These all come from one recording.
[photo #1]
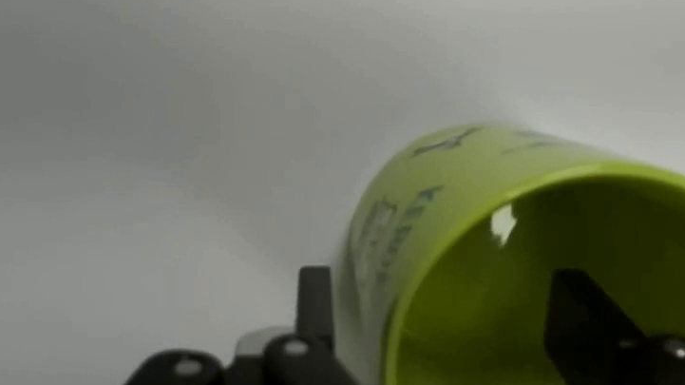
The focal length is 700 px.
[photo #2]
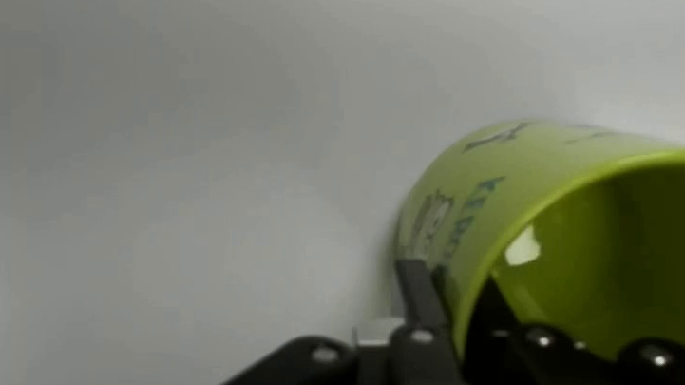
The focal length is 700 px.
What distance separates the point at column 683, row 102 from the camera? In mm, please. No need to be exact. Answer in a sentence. The depth of the point at column 683, row 102 is 227 millimetres.
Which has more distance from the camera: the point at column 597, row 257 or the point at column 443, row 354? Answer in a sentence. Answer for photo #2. Given the point at column 443, row 354 and the point at column 597, row 257, the farther one from the lens is the point at column 597, row 257.
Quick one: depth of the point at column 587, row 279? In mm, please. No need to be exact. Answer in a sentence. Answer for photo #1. The range from the camera to the point at column 587, row 279 is 156 millimetres.
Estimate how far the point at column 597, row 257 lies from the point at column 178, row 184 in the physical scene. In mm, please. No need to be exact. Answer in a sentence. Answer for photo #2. The point at column 597, row 257 lies at a distance from the point at column 178, row 184 of about 136 millimetres.
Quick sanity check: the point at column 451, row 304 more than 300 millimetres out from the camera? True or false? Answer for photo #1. false
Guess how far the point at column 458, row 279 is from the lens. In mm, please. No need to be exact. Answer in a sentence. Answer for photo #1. The point at column 458, row 279 lies at roughly 220 millimetres from the camera.
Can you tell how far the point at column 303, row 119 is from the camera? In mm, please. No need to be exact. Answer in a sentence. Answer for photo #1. The camera is separated from the point at column 303, row 119 by 213 millimetres.
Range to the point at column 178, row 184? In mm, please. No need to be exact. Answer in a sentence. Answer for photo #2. Relative to the camera, the point at column 178, row 184 sits at a depth of 232 millimetres.
